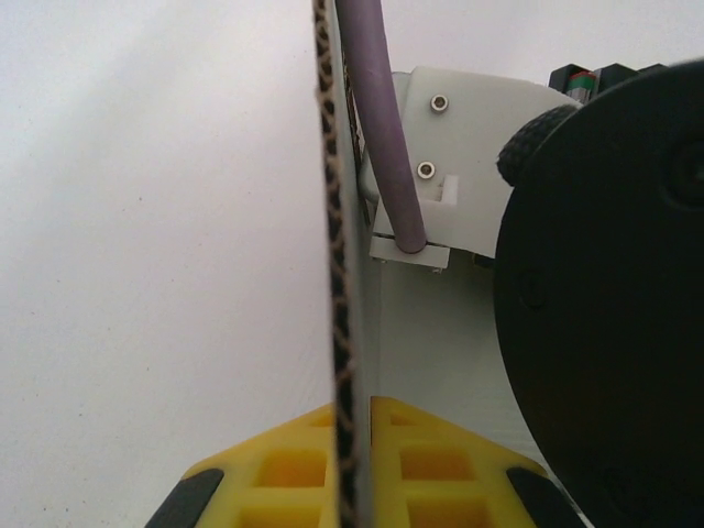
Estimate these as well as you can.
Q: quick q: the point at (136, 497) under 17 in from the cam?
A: yes
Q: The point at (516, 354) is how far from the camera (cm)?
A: 8.4
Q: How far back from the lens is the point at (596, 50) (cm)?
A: 30.8
